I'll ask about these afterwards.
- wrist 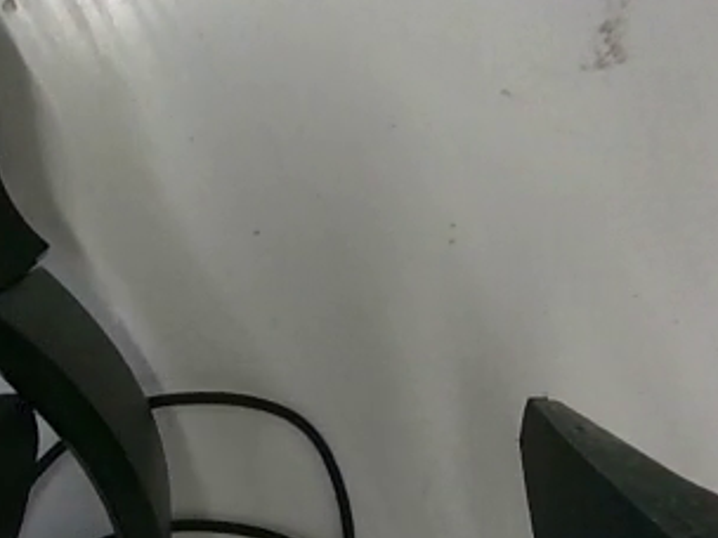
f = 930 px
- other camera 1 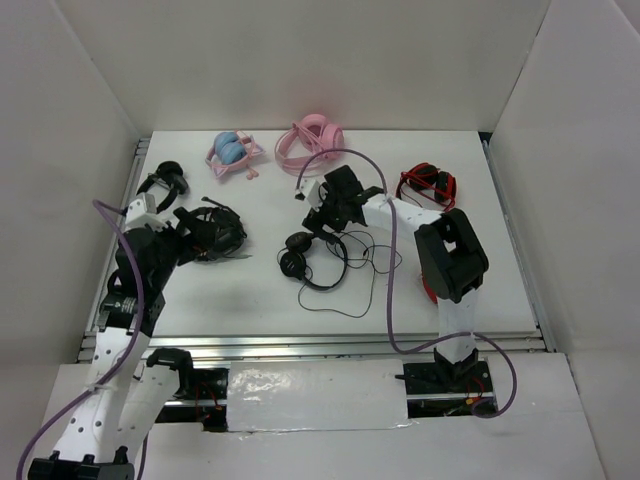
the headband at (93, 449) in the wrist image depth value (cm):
13.9
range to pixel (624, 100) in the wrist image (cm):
19.4
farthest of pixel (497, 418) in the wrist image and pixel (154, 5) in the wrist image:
pixel (497, 418) in the wrist image
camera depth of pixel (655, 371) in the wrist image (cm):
20.8
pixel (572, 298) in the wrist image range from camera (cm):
20.1
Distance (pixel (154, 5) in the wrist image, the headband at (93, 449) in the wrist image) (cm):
8.3
